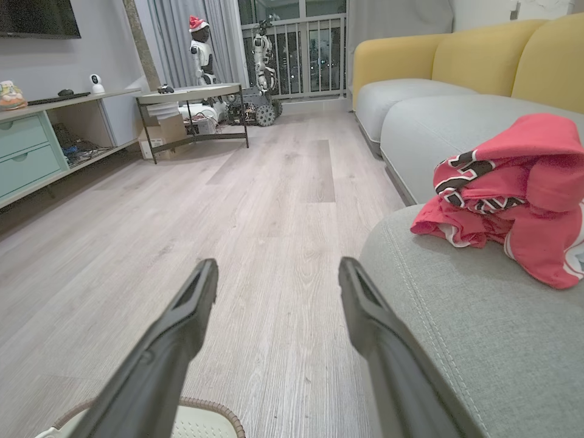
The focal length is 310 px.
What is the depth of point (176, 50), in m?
3.444
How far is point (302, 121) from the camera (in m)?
3.241
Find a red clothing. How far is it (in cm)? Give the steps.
Position in the image: (512, 186)
Endpoints: (501, 243), (551, 114)
Size in the image = √((551 - 501)² + (243 - 114)²) = 138 px
Real size ≈ 14.9 cm
Distance from the camera = focal length · real size / size in the image = 310 · 14.9 / 138 = 33.5 cm
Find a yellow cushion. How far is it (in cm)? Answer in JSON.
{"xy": [477, 53], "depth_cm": 174.3}
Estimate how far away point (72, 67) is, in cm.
222.5
